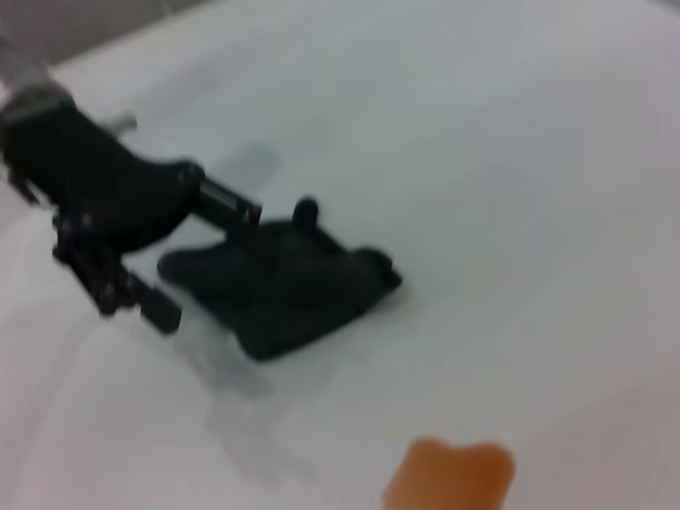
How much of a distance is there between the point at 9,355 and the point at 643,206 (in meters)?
0.389

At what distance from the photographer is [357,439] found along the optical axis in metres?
0.355

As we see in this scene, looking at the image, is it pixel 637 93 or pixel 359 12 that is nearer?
pixel 637 93

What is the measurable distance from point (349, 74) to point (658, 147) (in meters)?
0.247

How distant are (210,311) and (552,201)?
0.215 m

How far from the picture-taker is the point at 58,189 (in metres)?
0.376

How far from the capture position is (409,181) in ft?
1.587

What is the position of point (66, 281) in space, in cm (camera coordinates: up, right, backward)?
(-1.8, -18.2, -48.8)

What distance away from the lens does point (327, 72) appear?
602 millimetres

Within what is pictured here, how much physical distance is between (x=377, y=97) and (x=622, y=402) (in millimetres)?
309

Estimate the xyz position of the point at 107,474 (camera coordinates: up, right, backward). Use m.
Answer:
(-0.112, -0.118, -0.374)

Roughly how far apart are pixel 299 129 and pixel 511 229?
198 millimetres

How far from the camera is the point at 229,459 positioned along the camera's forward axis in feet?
1.190

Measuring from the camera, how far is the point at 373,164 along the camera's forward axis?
1.655ft

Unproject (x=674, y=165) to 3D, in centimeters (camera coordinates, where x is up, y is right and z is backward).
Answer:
(5.3, 20.0, -44.1)

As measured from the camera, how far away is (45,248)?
20.42 inches

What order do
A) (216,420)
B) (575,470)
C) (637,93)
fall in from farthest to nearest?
(637,93)
(216,420)
(575,470)

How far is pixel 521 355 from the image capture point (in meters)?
0.369

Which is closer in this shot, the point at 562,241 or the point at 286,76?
the point at 562,241

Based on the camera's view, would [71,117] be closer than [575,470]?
No

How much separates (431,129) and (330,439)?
0.819 feet

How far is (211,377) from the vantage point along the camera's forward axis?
40.3 centimetres

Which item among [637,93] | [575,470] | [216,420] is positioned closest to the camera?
[575,470]
